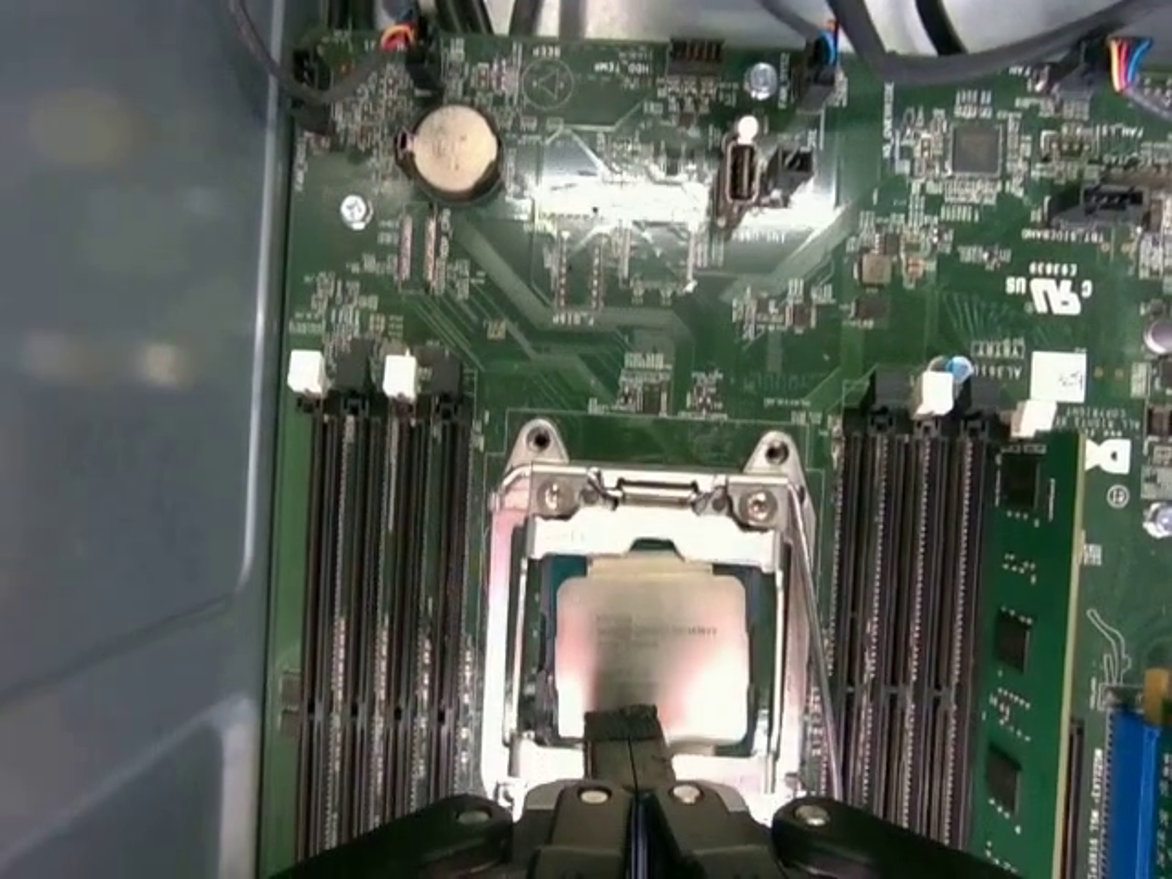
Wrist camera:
- the green circuit board at pixel (596, 306) distance from lens (centimeters): 17.2
- the small white sticker at pixel (1055, 370) width, estimated (centimeters): 1.3
- the small white sticker at pixel (1055, 370) camera range (centimeters): 17.1
